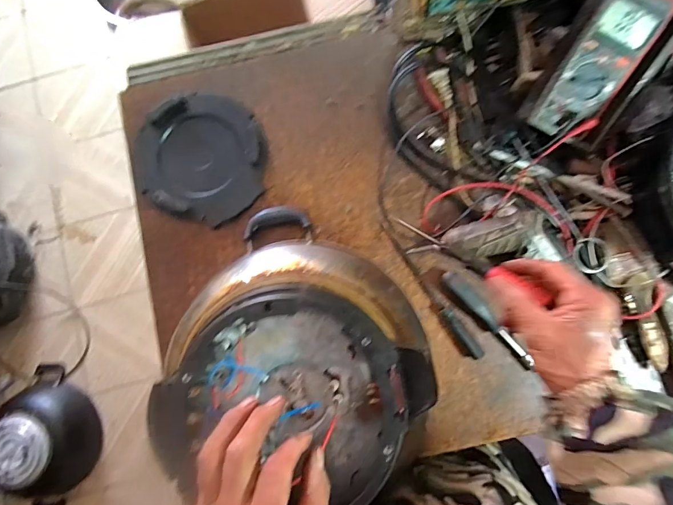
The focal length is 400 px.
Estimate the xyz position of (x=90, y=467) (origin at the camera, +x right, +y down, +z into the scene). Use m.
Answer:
(-0.763, 0.667, 1.239)

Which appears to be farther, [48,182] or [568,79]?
[48,182]

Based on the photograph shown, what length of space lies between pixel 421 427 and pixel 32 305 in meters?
1.351

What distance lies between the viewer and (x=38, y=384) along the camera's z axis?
1230 mm

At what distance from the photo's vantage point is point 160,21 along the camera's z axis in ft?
4.137

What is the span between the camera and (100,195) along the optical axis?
1340 mm

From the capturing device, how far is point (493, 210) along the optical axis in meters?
0.541

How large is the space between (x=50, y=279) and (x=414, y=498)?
4.533 ft

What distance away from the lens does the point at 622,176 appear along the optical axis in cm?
53.1

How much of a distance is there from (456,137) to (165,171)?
1.334 ft

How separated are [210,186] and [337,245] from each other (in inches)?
7.79

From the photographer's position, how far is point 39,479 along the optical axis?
116.1 cm

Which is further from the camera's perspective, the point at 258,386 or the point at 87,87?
the point at 87,87

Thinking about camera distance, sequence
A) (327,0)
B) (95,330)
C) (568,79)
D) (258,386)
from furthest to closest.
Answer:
(95,330) → (327,0) → (568,79) → (258,386)

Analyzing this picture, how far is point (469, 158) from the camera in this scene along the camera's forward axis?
56.1cm

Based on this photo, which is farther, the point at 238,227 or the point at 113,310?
the point at 113,310

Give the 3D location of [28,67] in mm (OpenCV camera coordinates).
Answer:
(-1124, -675, 1446)

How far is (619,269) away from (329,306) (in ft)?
1.306

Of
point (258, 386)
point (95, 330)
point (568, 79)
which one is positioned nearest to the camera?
point (258, 386)

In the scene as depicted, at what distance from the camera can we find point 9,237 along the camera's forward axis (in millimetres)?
1233

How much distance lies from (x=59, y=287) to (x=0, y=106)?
675 millimetres

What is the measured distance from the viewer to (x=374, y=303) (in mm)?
415

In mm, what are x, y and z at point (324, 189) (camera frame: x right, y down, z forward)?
(-16, -89, 564)
